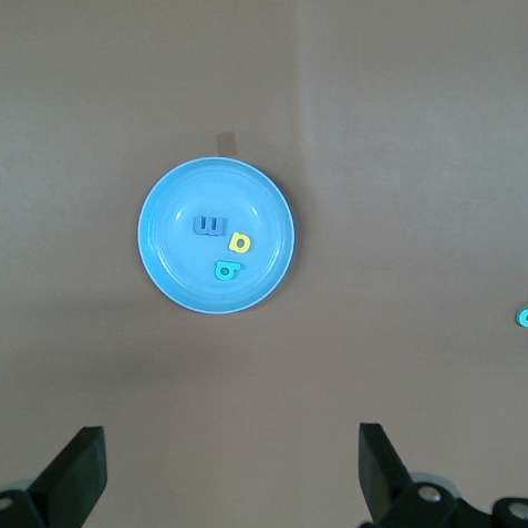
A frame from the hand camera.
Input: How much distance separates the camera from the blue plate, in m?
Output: 0.561 metres
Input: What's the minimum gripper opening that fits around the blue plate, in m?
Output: 0.199 metres
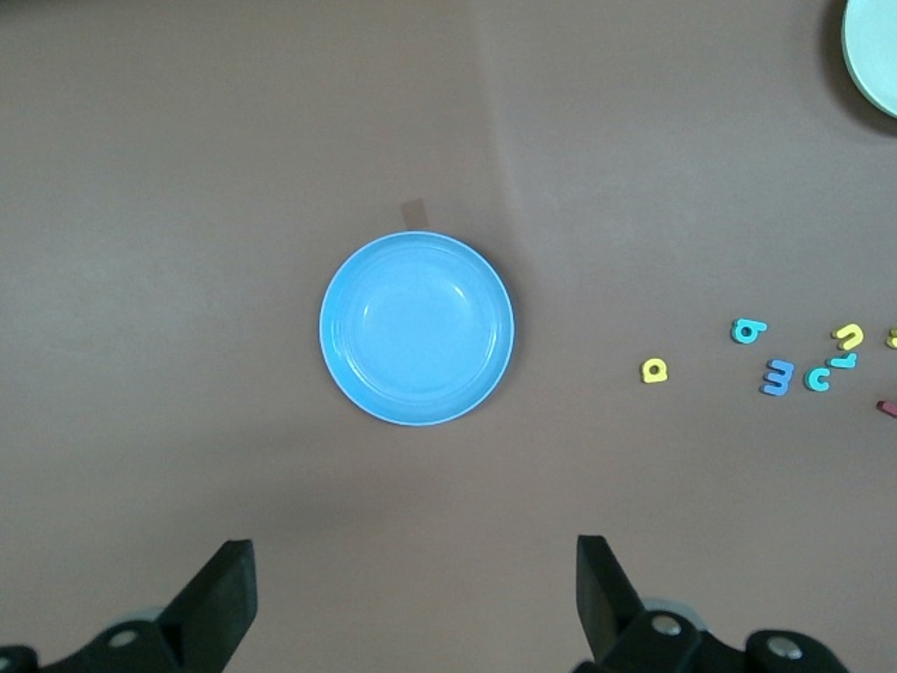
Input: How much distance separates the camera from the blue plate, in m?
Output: 0.570 metres
